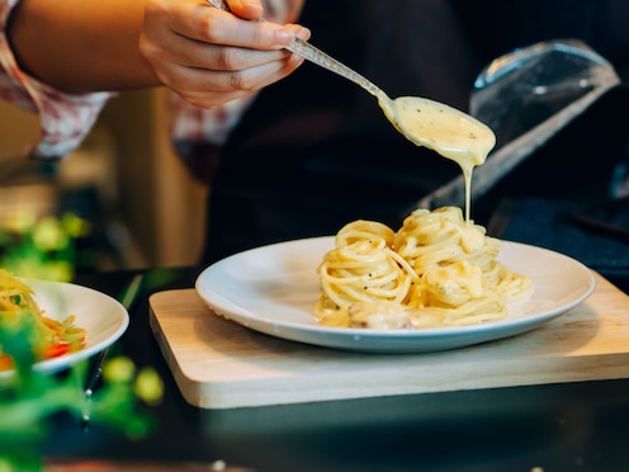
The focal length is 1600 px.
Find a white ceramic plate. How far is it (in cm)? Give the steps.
Position in the image: (294, 298)
Edge pixels: (199, 295), (583, 298)
Span in pixels = √((583 − 199)² + (298 − 295)²) = 384 px
Real span ≈ 23.8 cm
Distance = focal length × real span / span in pixels = 1600 × 23.8 / 384 = 99.2 cm
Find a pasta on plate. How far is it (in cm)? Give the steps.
Position in the image: (416, 275)
Edge pixels: (320, 278), (530, 278)
Span in pixels = 530 − 320 = 210 px
Real span ≈ 12.8 cm
Distance = focal length × real span / span in pixels = 1600 × 12.8 / 210 = 97.5 cm
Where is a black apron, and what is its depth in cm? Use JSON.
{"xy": [421, 52], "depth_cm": 125.5}
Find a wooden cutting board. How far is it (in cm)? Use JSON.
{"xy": [348, 374], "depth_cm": 88.5}
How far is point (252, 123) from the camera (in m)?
1.278
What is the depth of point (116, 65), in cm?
110.4
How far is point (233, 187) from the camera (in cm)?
128.5
